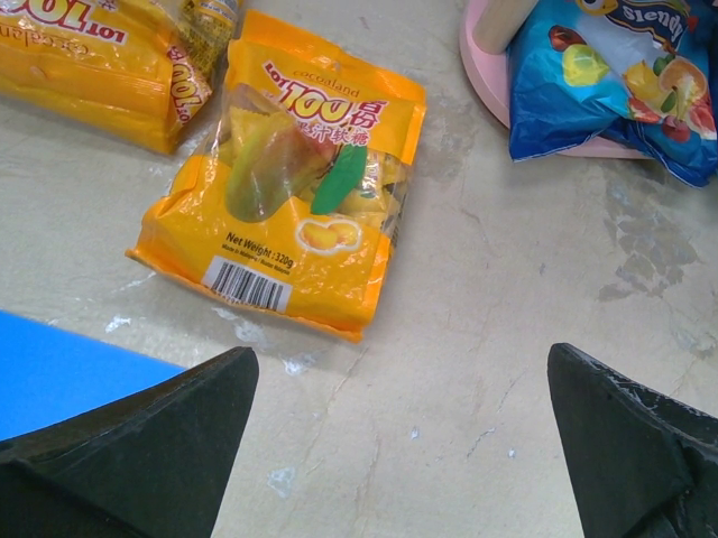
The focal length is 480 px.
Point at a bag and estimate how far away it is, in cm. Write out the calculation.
Location: (270, 229)
Opposite edges: (207, 139), (396, 228)
Span in the image = sqrt((396 - 207)^2 + (228 - 139)^2) = 209 px
Physical span ≈ 10.9 cm
Depth = focal length * physical span / span in the image = 480 * 10.9 / 209 = 25.0 cm
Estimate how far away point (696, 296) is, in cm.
41.3
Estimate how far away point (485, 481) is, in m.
0.321
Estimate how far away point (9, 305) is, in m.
0.264
